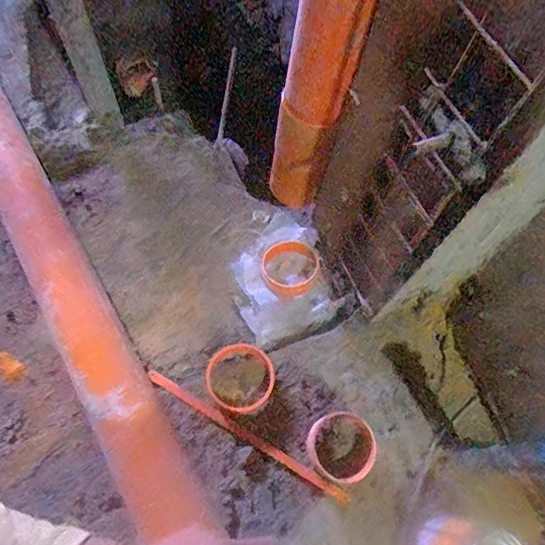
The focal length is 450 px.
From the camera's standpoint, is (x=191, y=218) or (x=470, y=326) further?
(x=191, y=218)

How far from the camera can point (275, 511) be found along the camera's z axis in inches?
22.12

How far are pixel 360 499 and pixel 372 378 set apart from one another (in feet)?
0.514

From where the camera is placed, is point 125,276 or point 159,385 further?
point 125,276

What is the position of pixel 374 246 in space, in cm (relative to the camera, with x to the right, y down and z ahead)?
(12.4, -3.2, 55.2)

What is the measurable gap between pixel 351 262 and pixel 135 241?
1.119 ft

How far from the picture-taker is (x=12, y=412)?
614 mm

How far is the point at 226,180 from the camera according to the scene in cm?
80.5

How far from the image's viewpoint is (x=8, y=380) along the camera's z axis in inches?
24.92

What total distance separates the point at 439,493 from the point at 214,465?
294mm

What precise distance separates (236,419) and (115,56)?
0.602 meters

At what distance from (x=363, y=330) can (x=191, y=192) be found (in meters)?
0.377

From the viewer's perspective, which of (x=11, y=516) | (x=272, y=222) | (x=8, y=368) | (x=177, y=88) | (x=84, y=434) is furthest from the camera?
(x=177, y=88)

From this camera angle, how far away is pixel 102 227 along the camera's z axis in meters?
0.726

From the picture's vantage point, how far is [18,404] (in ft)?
2.039

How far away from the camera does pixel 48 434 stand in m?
0.588

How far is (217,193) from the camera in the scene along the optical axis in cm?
78.4

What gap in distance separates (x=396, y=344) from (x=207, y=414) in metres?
0.290

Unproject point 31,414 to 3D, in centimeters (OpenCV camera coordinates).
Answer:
(-32.6, 19.2, 61.4)

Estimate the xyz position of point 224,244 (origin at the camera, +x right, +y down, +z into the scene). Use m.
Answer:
(-0.078, -0.045, 0.733)

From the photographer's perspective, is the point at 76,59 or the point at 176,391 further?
the point at 76,59

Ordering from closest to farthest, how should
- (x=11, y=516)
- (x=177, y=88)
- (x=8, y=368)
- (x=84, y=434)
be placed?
(x=11, y=516) < (x=84, y=434) < (x=8, y=368) < (x=177, y=88)

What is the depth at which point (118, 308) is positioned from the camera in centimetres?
67.6
